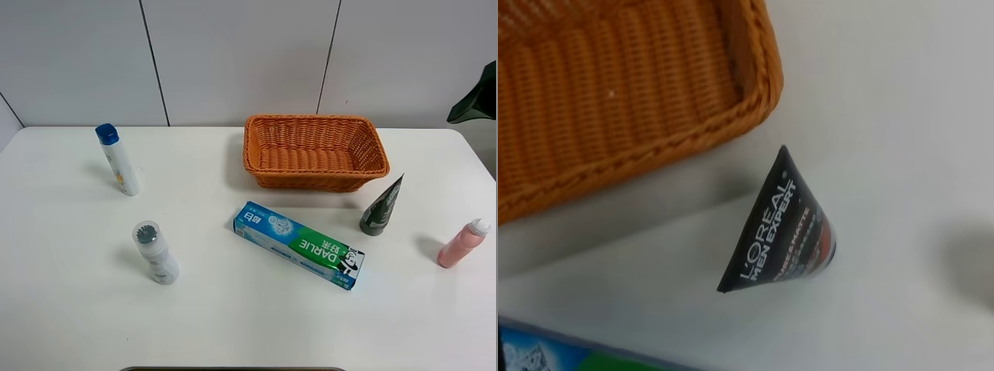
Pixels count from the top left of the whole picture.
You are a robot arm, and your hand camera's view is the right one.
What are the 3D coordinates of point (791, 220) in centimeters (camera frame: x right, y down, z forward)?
(2.4, 1.8, 32.6)

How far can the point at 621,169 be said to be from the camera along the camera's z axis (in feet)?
1.202

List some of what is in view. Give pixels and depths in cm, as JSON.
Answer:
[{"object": "tube", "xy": [781, 225], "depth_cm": 32.0}]

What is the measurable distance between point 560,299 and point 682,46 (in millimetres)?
208

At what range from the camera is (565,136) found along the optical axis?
46.8 centimetres

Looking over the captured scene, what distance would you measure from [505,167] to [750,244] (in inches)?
10.08

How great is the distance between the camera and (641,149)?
0.365 metres

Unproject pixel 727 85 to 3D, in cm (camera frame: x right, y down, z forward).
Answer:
(-1.3, -7.1, 44.1)

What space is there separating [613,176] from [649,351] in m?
0.138

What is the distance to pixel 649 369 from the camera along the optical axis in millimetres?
385

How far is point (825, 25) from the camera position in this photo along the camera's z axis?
17.67 inches

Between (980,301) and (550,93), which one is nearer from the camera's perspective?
(980,301)

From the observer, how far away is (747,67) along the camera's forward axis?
395mm

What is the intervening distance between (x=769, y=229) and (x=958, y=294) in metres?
0.145

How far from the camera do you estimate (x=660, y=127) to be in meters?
0.449

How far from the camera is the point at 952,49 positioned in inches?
16.51

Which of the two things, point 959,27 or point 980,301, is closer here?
point 980,301

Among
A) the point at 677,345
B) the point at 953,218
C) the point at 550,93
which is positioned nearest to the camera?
the point at 953,218
